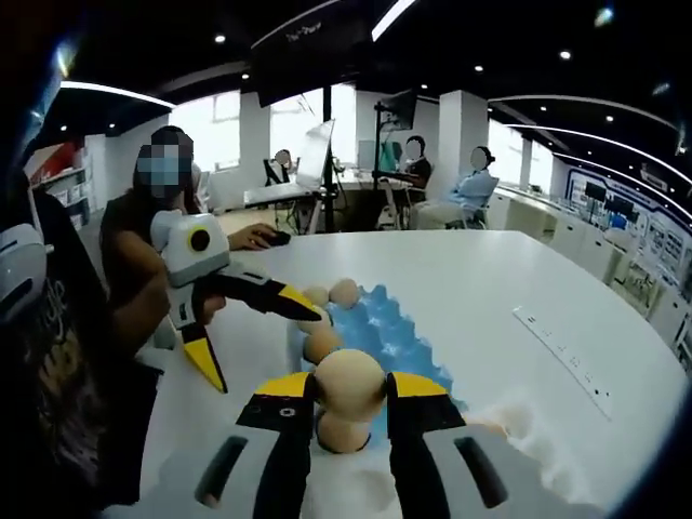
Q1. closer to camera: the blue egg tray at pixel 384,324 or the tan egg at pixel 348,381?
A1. The tan egg

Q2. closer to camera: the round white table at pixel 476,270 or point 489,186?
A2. The round white table at pixel 476,270

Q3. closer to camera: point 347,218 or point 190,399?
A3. Point 190,399

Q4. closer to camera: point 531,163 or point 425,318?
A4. Point 425,318

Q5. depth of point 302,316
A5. 21.3 cm

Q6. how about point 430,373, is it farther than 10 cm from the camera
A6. Yes

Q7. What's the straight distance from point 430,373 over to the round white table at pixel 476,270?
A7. 36.3 cm

